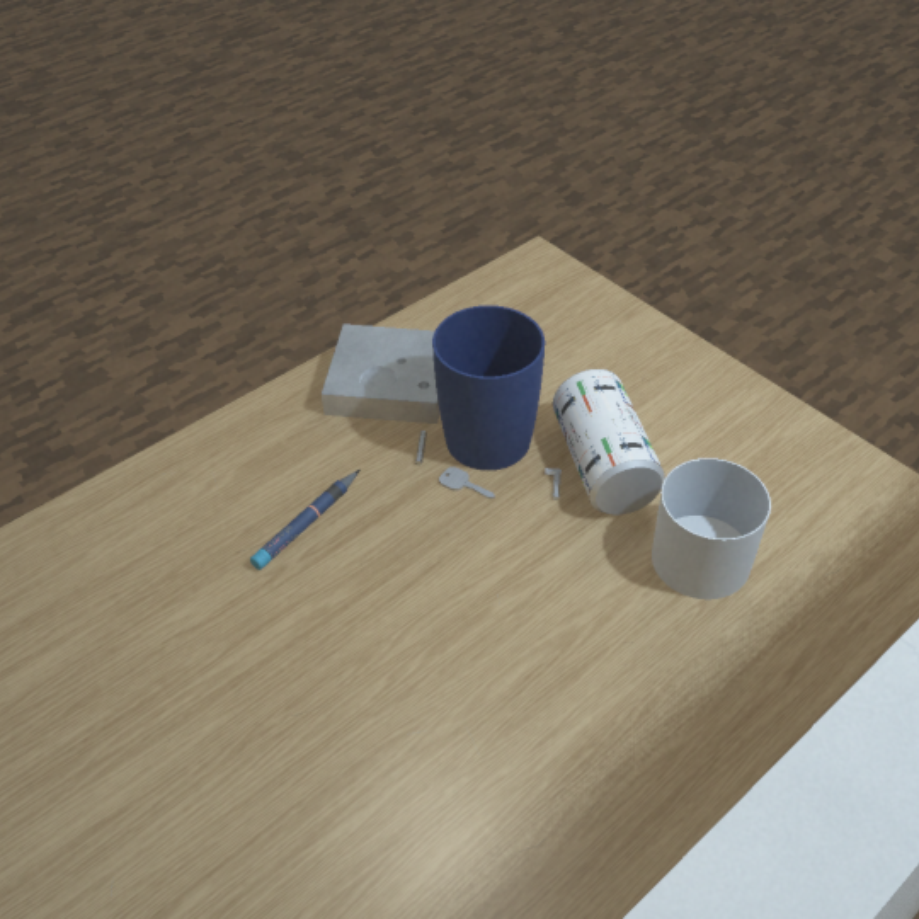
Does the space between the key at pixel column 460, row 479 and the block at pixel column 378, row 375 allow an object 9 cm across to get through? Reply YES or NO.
NO.

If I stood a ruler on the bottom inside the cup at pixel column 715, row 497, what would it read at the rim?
About 7 cm.

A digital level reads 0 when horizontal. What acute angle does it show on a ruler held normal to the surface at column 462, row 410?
About 3°.

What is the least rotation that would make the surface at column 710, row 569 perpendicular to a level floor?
About 1°.

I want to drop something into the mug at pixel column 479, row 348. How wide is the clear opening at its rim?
About 9 cm.

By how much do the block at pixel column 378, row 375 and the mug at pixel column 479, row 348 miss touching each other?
About 1 cm.

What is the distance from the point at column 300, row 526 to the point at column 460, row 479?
About 15 cm.

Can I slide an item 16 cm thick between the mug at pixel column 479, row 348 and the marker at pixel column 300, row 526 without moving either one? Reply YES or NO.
NO.

